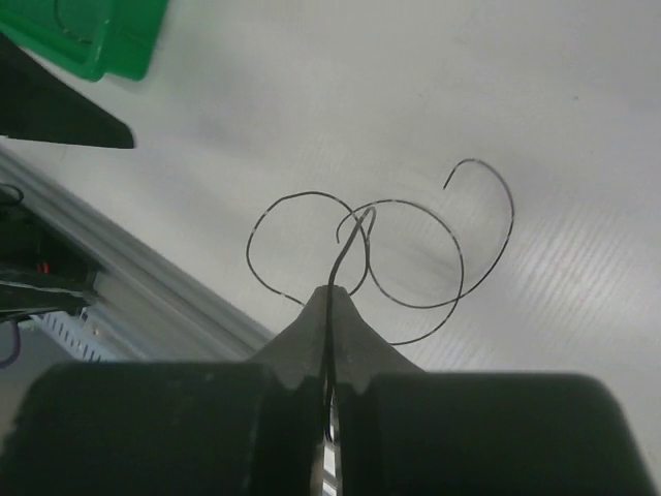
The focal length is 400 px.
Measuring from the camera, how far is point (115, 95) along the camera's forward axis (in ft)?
1.320

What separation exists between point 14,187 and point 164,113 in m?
0.241

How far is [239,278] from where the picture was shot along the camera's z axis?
1.184ft

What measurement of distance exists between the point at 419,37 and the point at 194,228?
0.248 m

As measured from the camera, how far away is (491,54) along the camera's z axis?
0.893ft

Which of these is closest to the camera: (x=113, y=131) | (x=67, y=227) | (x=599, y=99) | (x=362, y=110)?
(x=113, y=131)

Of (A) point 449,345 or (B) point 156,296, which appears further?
(B) point 156,296

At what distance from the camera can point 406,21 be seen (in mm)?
292

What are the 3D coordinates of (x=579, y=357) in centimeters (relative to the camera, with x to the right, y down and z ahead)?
(16.4, 6.8, 26.4)

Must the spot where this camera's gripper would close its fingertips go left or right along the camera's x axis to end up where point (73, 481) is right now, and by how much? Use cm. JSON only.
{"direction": "left", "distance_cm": 1.7}

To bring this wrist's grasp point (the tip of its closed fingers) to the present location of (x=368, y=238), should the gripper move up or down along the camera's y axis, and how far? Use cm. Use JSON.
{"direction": "up", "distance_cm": 3.0}

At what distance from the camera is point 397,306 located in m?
0.308

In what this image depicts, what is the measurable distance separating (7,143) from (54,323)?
22.1 cm

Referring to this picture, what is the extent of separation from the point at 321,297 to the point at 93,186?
1.285 feet

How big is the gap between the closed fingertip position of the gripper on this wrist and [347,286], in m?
0.173

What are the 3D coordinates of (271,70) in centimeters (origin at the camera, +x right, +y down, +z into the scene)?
(-5.1, -15.3, 33.5)

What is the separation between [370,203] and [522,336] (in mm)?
144

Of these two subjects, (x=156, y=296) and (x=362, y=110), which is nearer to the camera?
(x=362, y=110)

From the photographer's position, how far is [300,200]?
33.3 centimetres

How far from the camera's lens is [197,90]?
1.193ft

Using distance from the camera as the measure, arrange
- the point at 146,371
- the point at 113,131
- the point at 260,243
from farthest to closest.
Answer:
the point at 260,243 > the point at 113,131 > the point at 146,371

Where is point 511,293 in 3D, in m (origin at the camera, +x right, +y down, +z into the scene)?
(0.124, 0.028, 0.277)

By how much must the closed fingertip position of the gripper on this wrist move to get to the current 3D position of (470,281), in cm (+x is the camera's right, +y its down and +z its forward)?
(10.0, 0.2, 13.8)

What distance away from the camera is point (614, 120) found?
0.816 feet

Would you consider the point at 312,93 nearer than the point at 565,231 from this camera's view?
No

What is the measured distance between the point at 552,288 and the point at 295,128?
0.226m

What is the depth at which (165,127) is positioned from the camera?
38.0 cm
